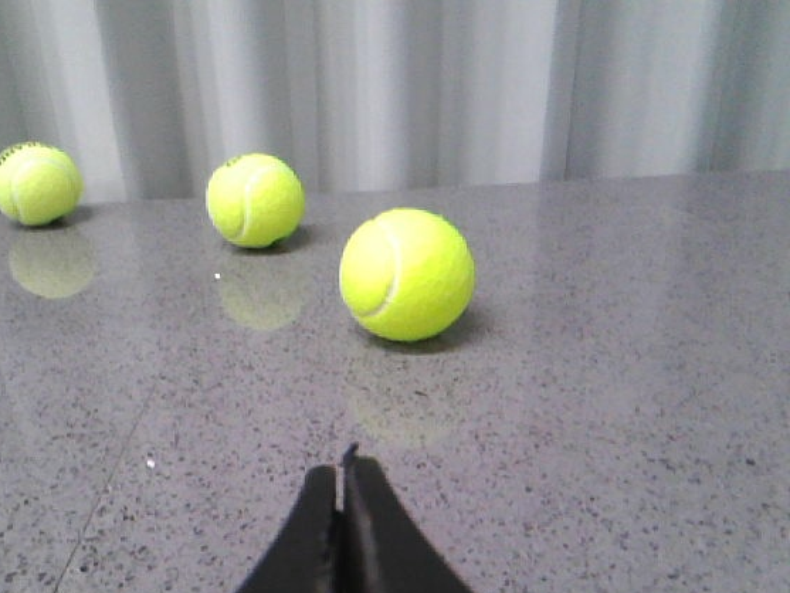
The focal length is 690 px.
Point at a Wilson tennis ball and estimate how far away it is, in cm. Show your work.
Position in the image: (256, 196)
Edges: (213, 220), (297, 178)
Span in pixels = sqrt((297 - 213)^2 + (220 - 178)^2) = 94 px
Real span: about 6.3 cm
Depth = focal length * real span / span in pixels = 690 * 6.3 / 94 = 46.2 cm
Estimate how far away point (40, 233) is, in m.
0.563
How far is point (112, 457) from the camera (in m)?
0.271
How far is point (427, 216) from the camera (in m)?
0.337
